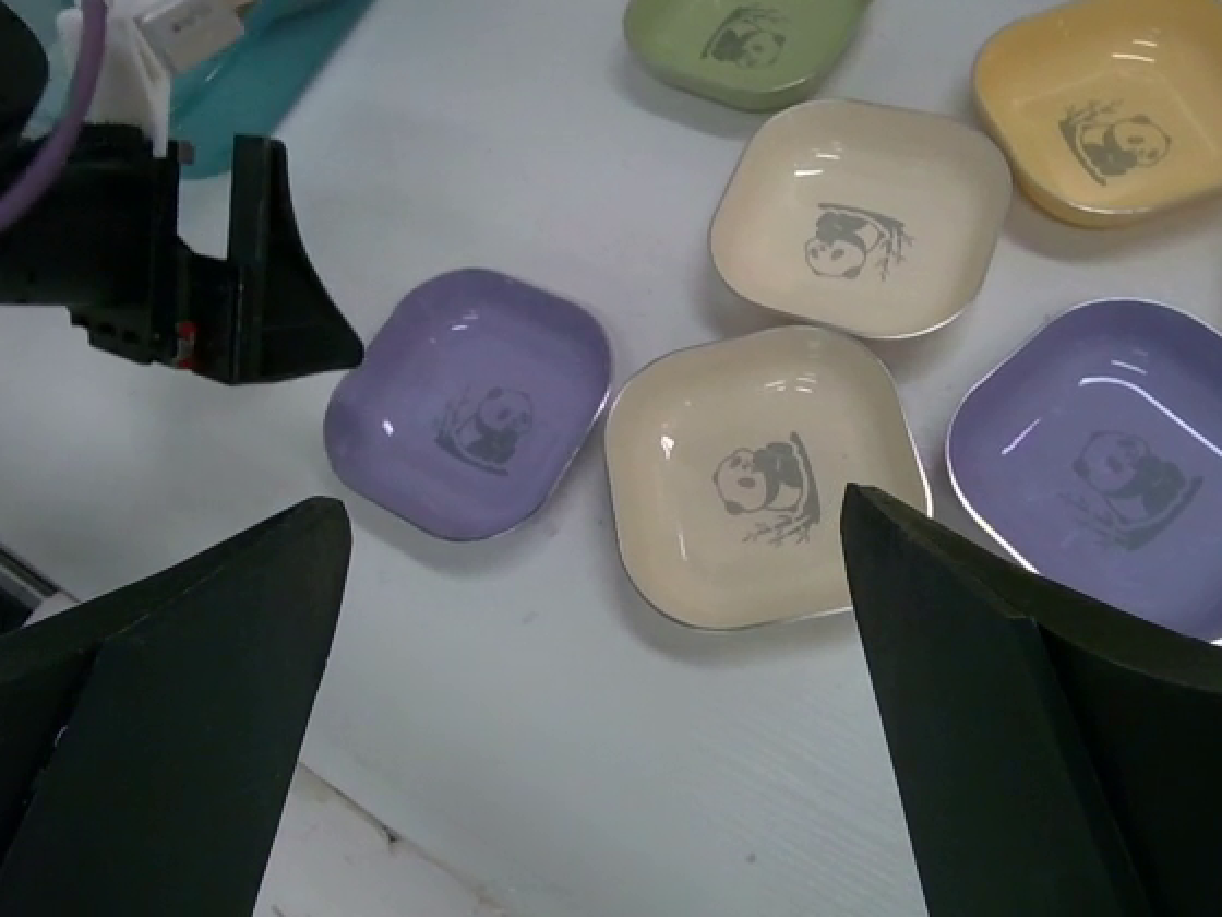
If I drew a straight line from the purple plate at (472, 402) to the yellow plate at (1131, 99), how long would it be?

approximately 40.9 centimeters

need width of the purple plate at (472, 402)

approximately 13.0 centimeters

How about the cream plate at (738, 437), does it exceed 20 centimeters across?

nope

